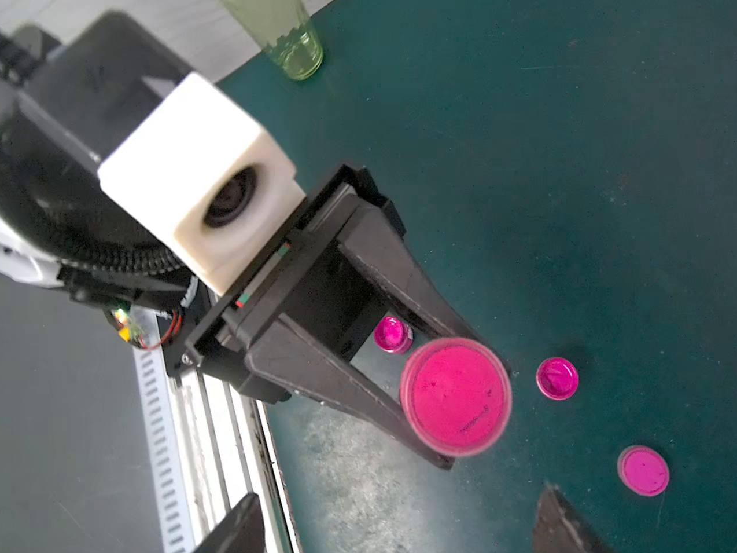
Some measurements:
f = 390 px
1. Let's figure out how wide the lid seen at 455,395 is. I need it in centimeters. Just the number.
3.3
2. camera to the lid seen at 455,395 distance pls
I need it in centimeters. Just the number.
11.6
